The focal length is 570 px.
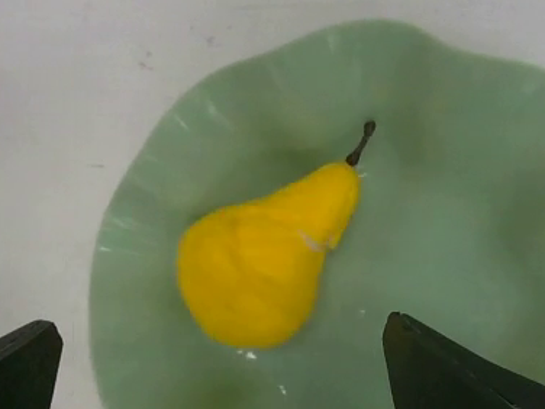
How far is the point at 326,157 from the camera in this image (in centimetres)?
26.1

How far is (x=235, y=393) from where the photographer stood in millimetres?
274

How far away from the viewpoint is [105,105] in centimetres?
34.2

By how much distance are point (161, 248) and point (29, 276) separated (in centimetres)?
13.4

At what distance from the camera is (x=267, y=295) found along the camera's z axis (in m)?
0.223

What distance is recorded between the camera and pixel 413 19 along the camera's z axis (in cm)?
28.1

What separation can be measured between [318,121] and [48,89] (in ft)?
0.657

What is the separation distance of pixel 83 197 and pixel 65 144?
37 millimetres

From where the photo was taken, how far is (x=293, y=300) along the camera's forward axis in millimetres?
225

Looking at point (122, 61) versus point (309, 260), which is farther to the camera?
point (122, 61)

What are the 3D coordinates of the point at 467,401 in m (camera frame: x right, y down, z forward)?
(0.032, 0.032, 0.093)

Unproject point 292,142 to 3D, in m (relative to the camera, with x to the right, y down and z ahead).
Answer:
(0.008, -0.027, 0.256)

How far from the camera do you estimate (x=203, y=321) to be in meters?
0.239

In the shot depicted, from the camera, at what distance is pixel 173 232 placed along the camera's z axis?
0.263 meters

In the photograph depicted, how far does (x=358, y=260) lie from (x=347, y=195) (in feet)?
0.108

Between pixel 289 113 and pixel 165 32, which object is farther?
pixel 165 32

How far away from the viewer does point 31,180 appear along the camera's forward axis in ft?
1.168

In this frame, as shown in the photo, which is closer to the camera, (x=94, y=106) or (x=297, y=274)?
(x=297, y=274)

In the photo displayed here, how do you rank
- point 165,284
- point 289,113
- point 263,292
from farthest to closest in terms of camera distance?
point 165,284
point 289,113
point 263,292

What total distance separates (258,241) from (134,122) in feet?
0.465

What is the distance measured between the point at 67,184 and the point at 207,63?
114mm

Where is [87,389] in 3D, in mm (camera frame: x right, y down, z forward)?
(-109, 109, 322)

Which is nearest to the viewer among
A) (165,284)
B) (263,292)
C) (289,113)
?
(263,292)
